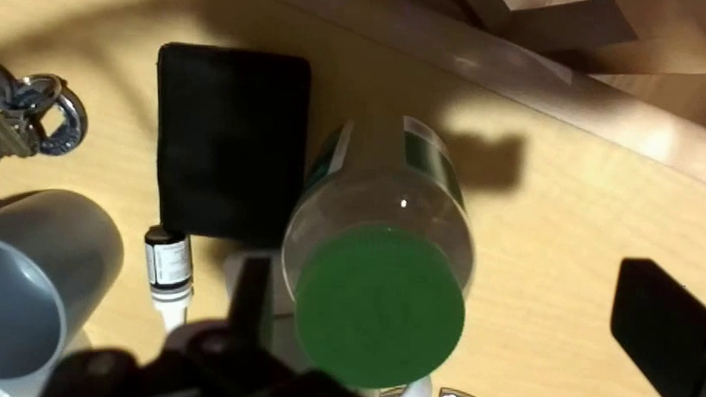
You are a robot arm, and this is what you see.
On a mirror-reversed display of this view, which side of the black wallet would the lid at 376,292 show up on, right or left?
Left
For a viewer looking at a mirror reflection of this photo, which item sits on the right-hand side, the black wallet or the dark grey mug?
The dark grey mug
Does the left half of the photo contain less or more of the dark grey mug than the right half?
More
Would the dark grey mug need a longer hook than the bottle at 376,242 to pull it in to the camera?
Yes
Starting a slow upward pan at the bottom of the picture, which would a viewer see before the other: the black wallet or the dark grey mug?
The dark grey mug
